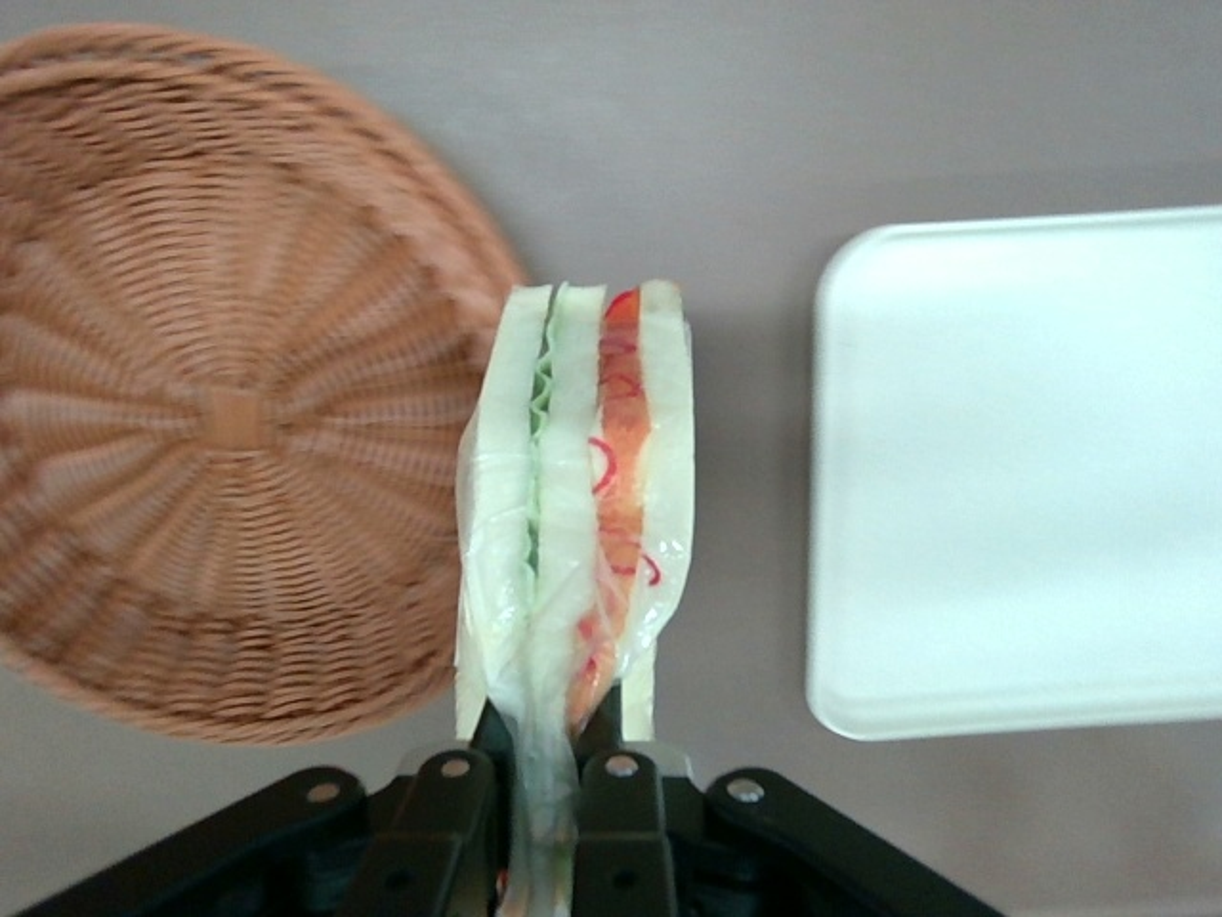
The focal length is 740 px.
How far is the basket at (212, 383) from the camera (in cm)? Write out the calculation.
True span ≈ 28.6 cm
Opposite edges: (261, 52), (261, 742)
Apparent span = 742 - 52 = 690 px
Distance from the camera = focal length × true span / apparent span = 740 × 28.6 / 690 = 30.7 cm
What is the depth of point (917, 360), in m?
0.34
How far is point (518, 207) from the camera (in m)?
0.32
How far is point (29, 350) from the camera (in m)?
0.32
